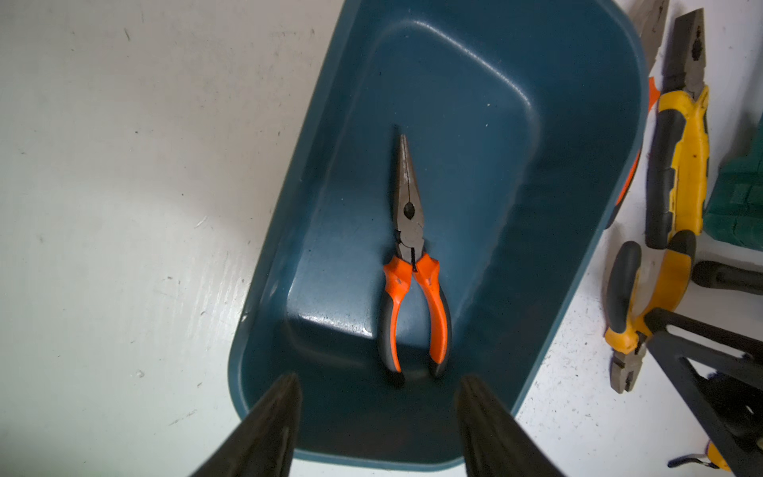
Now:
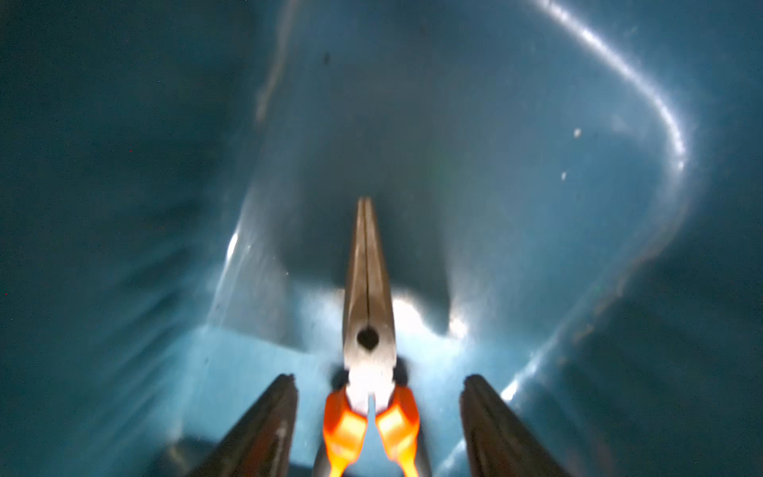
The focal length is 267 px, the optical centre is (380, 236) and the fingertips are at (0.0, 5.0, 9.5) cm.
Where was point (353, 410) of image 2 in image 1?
[403, 259]
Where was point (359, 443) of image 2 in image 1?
[409, 277]
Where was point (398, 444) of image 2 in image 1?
[430, 276]
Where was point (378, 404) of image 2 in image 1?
[416, 254]
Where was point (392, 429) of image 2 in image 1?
[425, 266]
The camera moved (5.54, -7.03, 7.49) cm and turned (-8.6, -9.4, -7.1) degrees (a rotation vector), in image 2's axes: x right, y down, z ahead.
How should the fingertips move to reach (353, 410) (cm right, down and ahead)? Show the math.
Match in image 1: (403, 259)
Lens distortion: small
Without the rotation = (403, 259) rotated by (8.6, 9.4, 7.1) degrees = (447, 224)
Disparity in y = 224 - 410 = -186 px
Pixels from centre = 224 - 236 = -12 px
Depth = (focal length * move down - pixels from centre * move ahead) / disparity = (267 * (-7.03) - (-12) * 7.49) / (-186) = (-1877.01 - (-89.88)) / (-186) = -1787.13 / (-186) = 9.6 cm
Right of the camera ≈ -1.0 cm
Down from the camera ≈ 5.9 cm
Offset = (right, down, depth) - fingertips = (-1.0, 5.9, 9.6) - (0.0, 5.0, 9.5) = (-1.0, 0.9, 0.1) cm
If I closed now, would that point be between the fingertips? yes
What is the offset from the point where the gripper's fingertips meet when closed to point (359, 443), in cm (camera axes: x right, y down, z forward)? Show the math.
Match in image 1: (409, 277)
Lens distortion: small
Without the rotation = (409, 277) rotated by (8.6, 9.4, 7.1) degrees = (451, 243)
Disparity in y = 243 - 443 = -200 px
Pixels from centre = 243 - 236 = 7 px
Depth = (focal length * move down - pixels from centre * move ahead) / disparity = (267 * (-7.03) - 7 * 7.49) / (-200) = (-1877.01 - 52.43) / (-200) = -1929.44 / (-200) = 9.6 cm
Right of the camera ≈ -0.8 cm
Down from the camera ≈ 7.0 cm
Offset = (right, down, depth) - fingertips = (-0.8, 7.0, 9.6) - (0.0, 5.0, 9.5) = (-0.8, 2.0, 0.1) cm
If I closed now, would that point be between the fingertips? no
